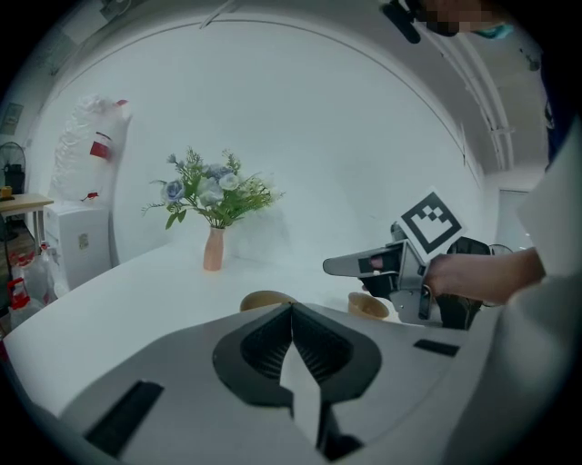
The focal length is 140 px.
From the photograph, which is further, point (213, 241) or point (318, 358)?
point (213, 241)

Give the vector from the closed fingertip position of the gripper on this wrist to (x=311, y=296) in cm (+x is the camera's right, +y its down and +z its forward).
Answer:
(5.3, 13.4, 27.3)

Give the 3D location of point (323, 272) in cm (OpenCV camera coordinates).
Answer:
(14.4, 17.5, 58.8)

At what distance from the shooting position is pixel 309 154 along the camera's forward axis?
1.652 ft

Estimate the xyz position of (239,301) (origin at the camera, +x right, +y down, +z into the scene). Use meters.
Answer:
(-0.118, 0.157, 0.288)

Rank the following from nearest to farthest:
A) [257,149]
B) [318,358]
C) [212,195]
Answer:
[318,358] → [212,195] → [257,149]

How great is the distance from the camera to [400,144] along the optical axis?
566 millimetres

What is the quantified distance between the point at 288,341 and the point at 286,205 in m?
0.475

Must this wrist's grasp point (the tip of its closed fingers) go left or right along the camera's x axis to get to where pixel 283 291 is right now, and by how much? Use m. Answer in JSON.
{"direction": "left", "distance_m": 0.030}

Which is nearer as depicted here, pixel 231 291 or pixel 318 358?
pixel 318 358

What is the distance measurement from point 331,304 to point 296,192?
411 mm

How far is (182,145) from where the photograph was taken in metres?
0.409

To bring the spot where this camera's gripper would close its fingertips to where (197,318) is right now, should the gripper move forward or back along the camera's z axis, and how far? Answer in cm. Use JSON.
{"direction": "forward", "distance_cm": 9.0}

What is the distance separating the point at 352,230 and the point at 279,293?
46.4 centimetres

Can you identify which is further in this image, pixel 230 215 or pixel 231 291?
pixel 230 215

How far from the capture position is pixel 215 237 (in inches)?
14.50

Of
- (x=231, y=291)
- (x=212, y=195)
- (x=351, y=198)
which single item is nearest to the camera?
(x=212, y=195)

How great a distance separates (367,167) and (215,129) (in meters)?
0.678

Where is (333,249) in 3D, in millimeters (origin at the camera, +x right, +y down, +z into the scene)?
(190, 70, 595)

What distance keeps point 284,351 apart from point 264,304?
0.184m

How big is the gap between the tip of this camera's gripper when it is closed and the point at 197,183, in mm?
301

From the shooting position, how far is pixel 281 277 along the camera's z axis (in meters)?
0.461

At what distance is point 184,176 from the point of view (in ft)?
0.832

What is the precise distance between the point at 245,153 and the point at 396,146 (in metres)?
0.776

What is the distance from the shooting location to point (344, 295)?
428mm

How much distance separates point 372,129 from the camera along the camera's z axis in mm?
525

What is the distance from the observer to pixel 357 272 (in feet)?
0.580
